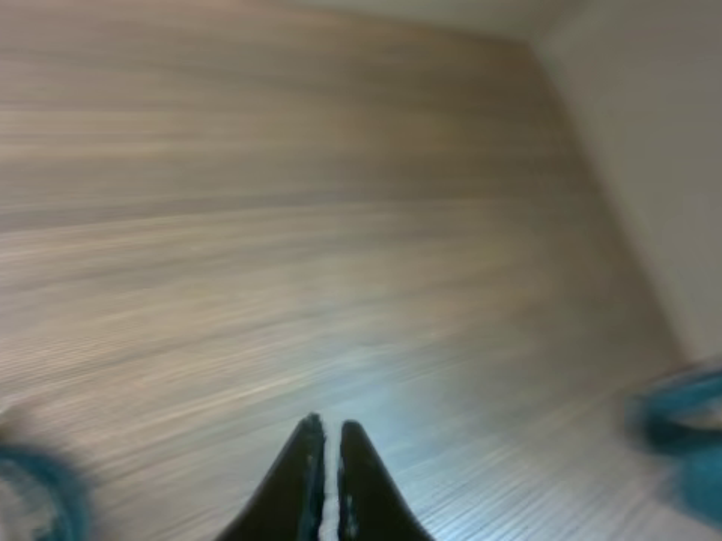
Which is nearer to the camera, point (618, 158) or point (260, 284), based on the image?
point (260, 284)

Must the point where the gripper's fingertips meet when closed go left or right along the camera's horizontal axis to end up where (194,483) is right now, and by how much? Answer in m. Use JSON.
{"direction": "left", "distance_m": 0.101}

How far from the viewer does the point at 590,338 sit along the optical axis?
1.943 ft

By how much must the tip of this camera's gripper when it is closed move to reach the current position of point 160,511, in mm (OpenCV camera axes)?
(-117, 114, 196)

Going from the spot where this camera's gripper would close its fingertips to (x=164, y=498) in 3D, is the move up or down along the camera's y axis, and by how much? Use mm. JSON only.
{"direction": "down", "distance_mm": 107}

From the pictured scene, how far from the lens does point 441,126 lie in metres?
0.581

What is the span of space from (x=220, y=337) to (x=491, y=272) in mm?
309

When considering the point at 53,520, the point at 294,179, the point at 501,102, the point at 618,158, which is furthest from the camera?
the point at 618,158

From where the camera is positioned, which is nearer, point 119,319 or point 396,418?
point 119,319

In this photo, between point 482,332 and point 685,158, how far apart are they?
17.45 inches

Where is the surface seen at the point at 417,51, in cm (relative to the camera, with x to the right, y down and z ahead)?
(7.0, -27.2, 60.9)

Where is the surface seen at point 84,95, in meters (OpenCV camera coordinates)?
(-0.209, -0.133, 0.357)

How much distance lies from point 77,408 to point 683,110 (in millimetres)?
797

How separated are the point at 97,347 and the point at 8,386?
5.1 cm

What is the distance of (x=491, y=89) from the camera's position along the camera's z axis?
0.671 metres

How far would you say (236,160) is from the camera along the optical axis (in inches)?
16.14

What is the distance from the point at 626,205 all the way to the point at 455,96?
0.342m

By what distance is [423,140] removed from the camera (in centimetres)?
55.3

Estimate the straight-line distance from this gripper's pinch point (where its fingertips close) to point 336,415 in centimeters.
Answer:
29.4

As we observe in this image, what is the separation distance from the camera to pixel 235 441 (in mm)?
329

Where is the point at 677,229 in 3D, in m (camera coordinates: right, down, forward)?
(0.455, -0.059, 0.719)

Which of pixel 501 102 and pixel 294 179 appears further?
pixel 501 102

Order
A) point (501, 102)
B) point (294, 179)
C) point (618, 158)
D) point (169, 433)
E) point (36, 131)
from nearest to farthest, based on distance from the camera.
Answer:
point (169, 433) → point (36, 131) → point (294, 179) → point (501, 102) → point (618, 158)

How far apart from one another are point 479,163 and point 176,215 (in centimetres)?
37.6

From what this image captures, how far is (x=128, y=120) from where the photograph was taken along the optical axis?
368mm

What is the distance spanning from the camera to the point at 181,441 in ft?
1.020

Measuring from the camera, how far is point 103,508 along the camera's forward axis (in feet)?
0.902
